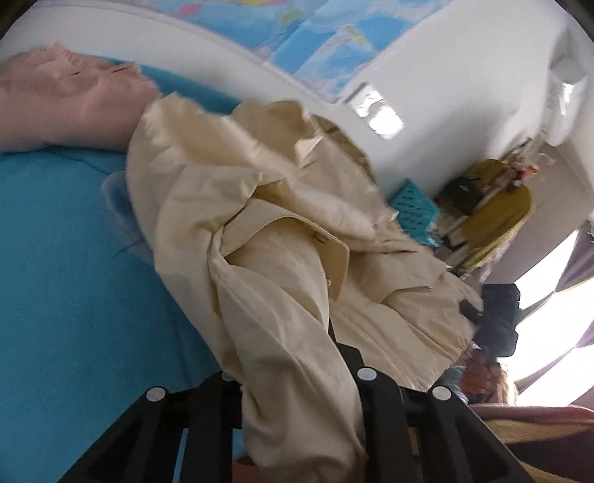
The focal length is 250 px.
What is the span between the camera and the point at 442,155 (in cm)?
95.4

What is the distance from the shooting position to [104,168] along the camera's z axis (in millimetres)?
198

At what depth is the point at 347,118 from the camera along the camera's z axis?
630 mm

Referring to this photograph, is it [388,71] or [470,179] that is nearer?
[388,71]

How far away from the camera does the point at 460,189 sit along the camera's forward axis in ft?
3.644

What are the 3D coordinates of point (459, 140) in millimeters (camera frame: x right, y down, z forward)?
(728, -477, 886)

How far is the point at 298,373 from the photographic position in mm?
68

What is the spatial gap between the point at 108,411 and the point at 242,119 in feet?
1.490

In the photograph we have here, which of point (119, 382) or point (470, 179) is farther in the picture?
point (470, 179)

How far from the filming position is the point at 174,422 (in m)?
0.059

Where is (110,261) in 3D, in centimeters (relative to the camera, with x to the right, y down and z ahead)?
(-15.0, 1.2, 15.9)

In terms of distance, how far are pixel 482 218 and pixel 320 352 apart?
1.357m

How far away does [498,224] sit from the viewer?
0.949 m

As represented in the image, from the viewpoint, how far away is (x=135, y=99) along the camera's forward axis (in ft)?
0.773

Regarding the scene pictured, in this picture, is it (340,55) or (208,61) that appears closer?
(208,61)

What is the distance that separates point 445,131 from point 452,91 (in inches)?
8.39
